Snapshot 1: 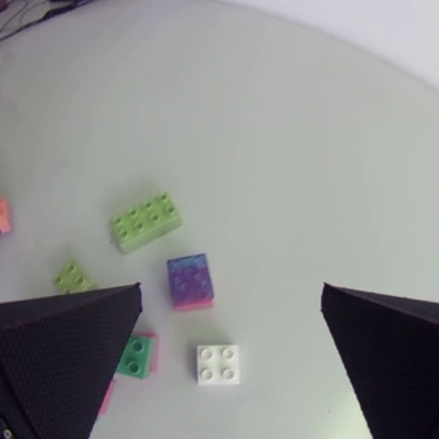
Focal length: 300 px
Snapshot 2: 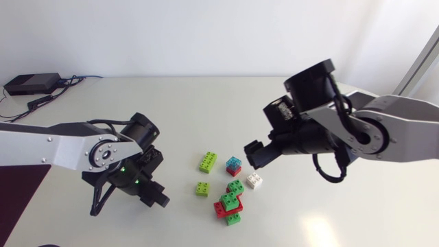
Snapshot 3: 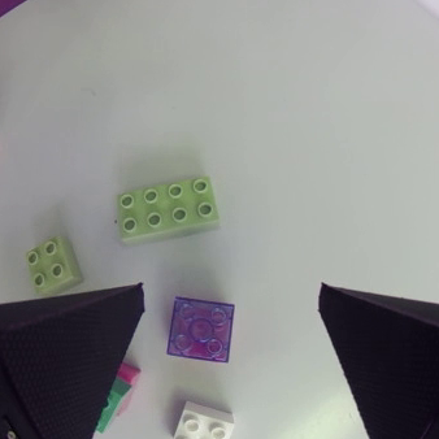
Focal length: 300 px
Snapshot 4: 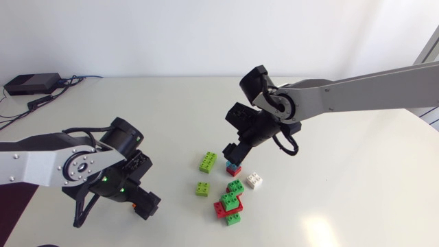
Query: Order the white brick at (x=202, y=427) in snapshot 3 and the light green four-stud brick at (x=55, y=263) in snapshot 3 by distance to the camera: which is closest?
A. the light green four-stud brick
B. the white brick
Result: B
